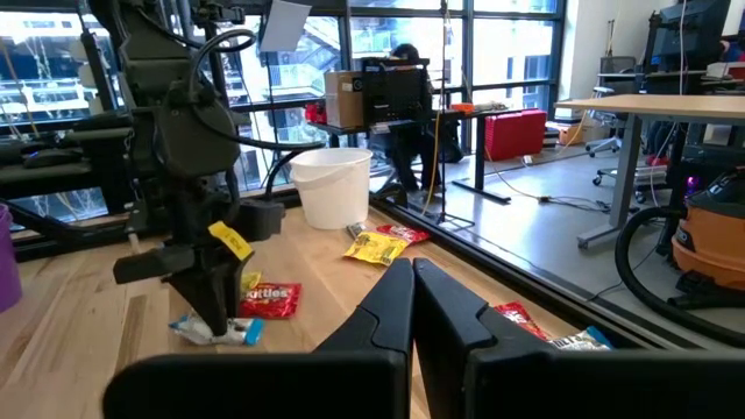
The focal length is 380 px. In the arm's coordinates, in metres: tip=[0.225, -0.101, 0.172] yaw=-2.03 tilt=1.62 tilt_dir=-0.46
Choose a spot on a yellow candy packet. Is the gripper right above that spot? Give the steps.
Yellow candy packet: pixel (376, 248)
Where the gripper would land: below the picture
Error right in the picture ≈ -0.025 m
Error up in the picture ≈ 0.401 m
Picture right, in the arm's axes = (cos(yaw), sin(yaw)) = (cos(-2.03), sin(-2.03)) = (-0.443, -0.896)
Picture up, in the arm's axes = (-sin(yaw), cos(yaw)) = (0.896, -0.443)
Move = error right * picture right + error up * picture up = -0.025 * (-0.443, -0.896) + 0.401 * (0.896, -0.443) = (0.370, -0.155) m
Target = tip + move = (0.225, -0.101) + (0.370, -0.155) = (0.595, -0.256) m
Length of the move = sqrt(0.370^2 + (-0.155)^2) = 0.401 m
Lined up (within 0.02 m)? 0.401 >= 0.02, so no
